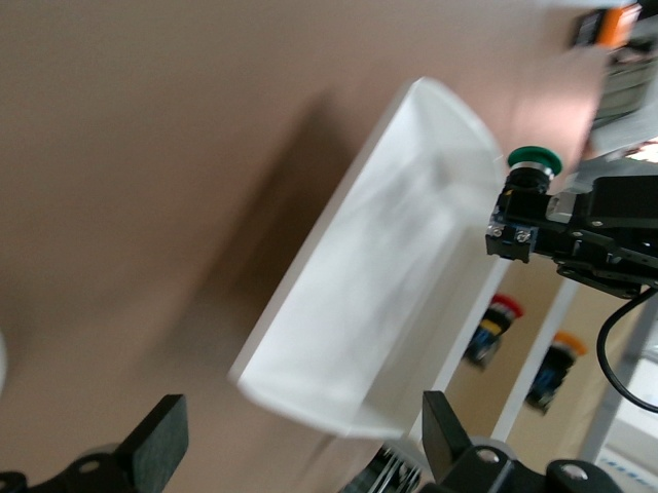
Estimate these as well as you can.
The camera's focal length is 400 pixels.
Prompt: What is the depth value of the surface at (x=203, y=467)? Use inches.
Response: 15.9 inches

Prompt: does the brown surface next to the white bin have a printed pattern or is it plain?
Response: It's plain brown with no printed pattern, just a soft shadow from the bin.

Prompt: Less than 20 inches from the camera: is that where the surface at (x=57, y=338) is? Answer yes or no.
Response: Yes

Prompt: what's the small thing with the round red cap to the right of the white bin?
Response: a push-button switch

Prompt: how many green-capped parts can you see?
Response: just one

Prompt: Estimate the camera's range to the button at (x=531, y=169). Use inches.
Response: 13.4 inches

